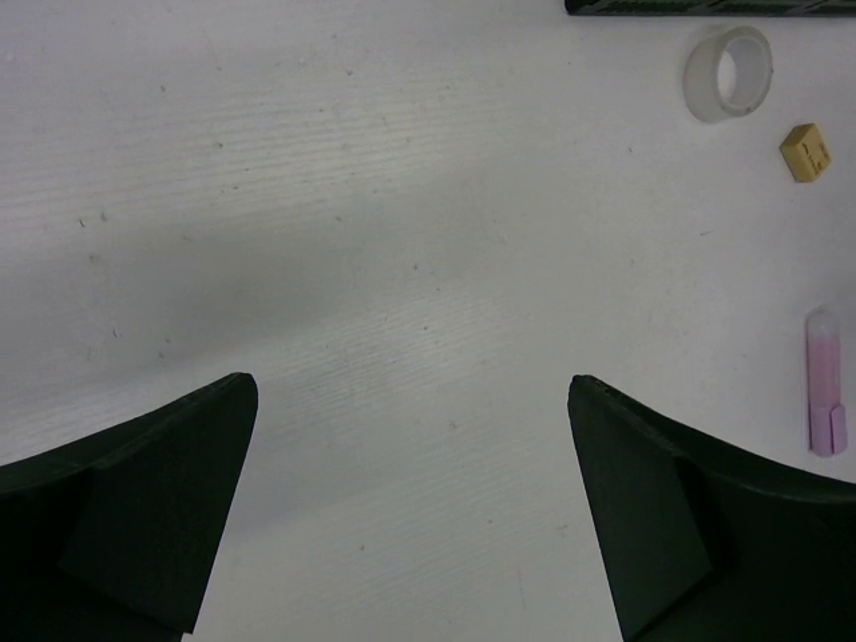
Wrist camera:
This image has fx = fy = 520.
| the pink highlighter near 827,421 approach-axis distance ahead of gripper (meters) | 0.11 |
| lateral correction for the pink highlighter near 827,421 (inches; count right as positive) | 12 |
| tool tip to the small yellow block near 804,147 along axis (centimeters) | 22 |
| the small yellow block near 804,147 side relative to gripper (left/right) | right |
